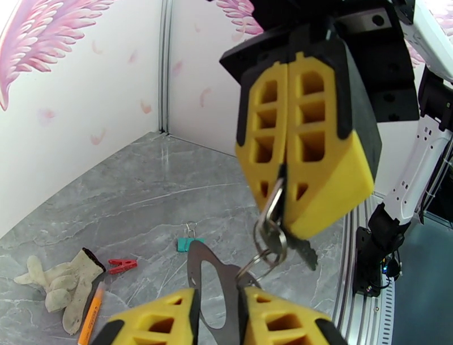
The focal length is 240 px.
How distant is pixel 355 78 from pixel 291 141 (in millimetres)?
35

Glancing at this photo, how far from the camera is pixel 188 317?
67 mm

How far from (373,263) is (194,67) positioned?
0.789m

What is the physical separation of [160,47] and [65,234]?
0.690m

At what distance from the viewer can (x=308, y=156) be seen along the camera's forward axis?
81mm

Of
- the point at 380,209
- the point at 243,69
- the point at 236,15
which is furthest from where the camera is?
the point at 236,15

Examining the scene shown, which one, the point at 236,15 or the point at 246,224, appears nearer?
the point at 246,224

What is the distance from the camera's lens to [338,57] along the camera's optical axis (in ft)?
0.232

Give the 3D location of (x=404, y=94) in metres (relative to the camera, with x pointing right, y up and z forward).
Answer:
(0.091, 0.041, 0.084)

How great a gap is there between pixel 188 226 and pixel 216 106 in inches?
18.26

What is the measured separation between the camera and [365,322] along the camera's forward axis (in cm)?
31.1

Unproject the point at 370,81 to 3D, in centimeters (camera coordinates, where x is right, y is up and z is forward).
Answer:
(7.6, 4.9, 9.5)

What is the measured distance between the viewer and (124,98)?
697 mm

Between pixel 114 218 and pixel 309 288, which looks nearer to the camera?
pixel 309 288

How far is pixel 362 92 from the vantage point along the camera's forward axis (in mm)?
74

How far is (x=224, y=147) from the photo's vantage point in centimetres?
85.6

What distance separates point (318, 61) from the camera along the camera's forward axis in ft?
0.255
